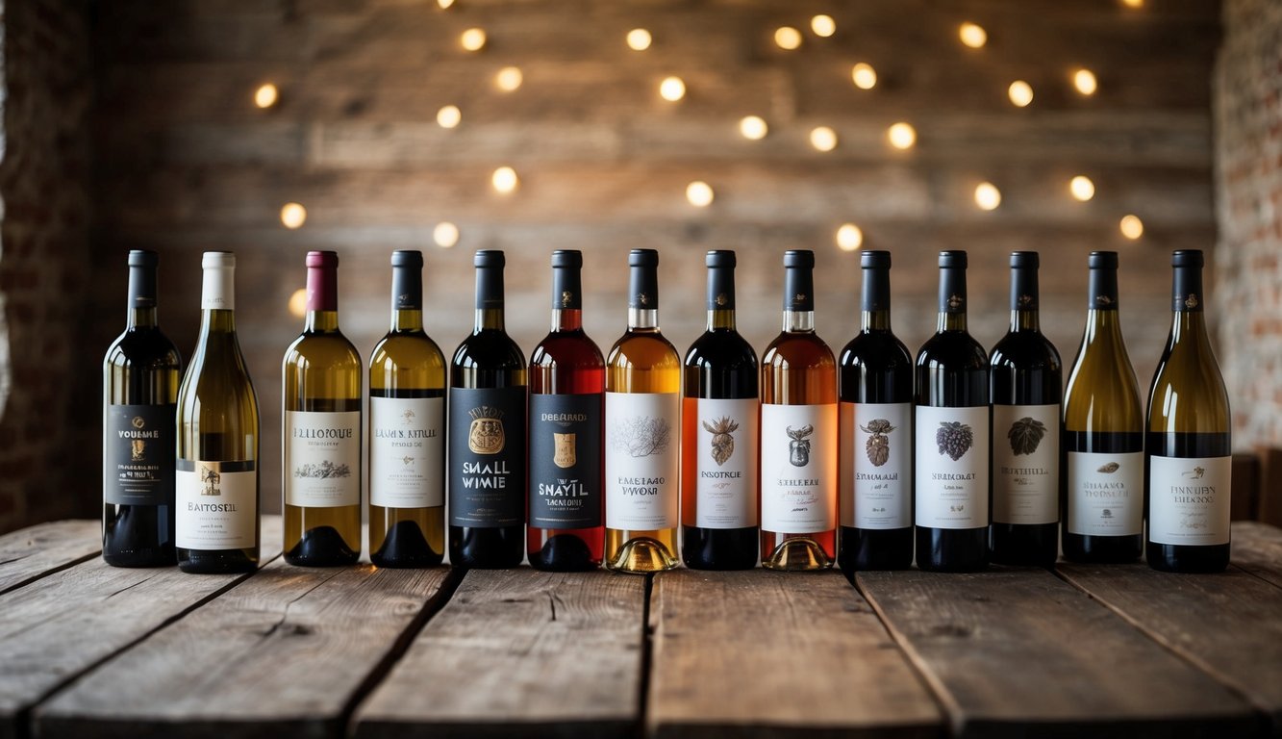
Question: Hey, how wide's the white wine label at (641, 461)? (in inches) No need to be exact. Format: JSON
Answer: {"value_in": 3}

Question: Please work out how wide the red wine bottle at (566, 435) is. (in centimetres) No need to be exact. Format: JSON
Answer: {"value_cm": 7}

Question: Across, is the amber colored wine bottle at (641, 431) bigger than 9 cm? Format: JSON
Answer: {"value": false}

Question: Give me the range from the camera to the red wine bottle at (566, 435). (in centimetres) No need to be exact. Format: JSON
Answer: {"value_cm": 160}

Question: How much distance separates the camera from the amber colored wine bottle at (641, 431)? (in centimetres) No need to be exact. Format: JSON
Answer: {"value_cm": 158}

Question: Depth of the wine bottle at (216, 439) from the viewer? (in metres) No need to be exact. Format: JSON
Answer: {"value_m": 1.62}

